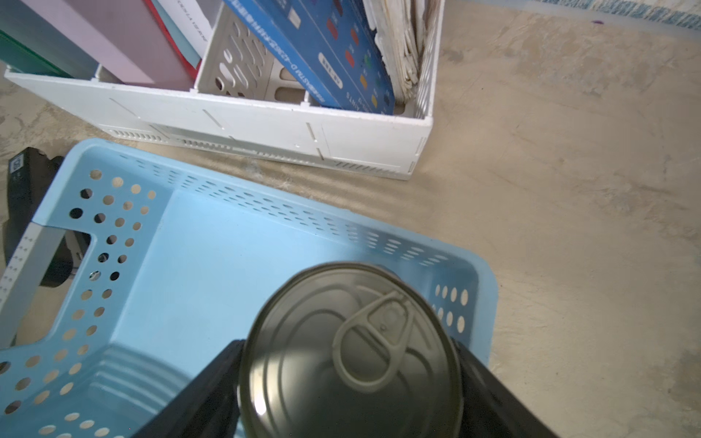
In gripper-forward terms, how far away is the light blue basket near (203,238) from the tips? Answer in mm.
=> 145 millimetres more.
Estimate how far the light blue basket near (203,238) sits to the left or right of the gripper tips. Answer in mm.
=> Looks like 143 millimetres to the left.
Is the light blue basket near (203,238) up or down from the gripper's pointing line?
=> It's down.
